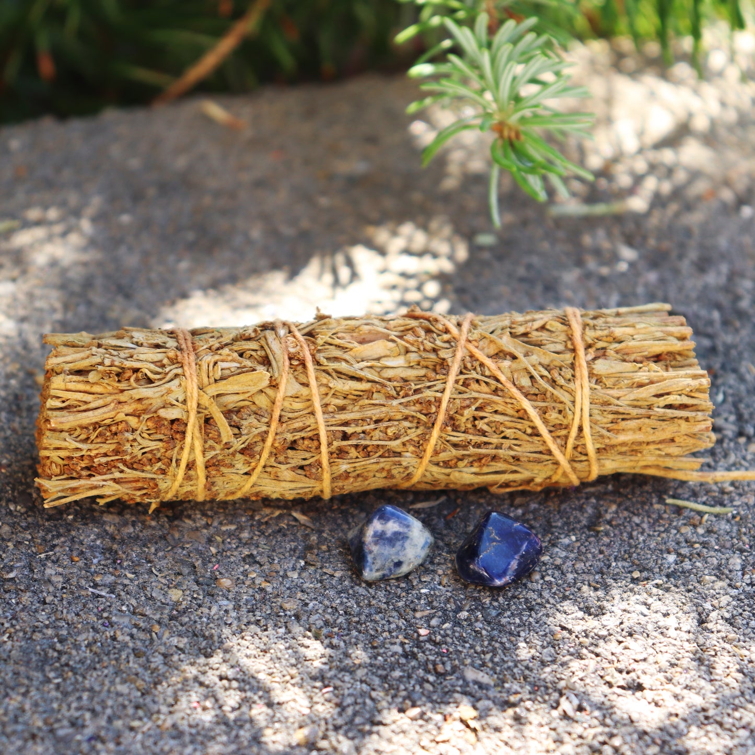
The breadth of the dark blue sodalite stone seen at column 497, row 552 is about 2 cm.
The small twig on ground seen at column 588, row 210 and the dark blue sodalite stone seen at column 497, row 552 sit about 14 cm from each other.
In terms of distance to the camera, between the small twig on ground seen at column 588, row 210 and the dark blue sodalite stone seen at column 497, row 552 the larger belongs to the small twig on ground.
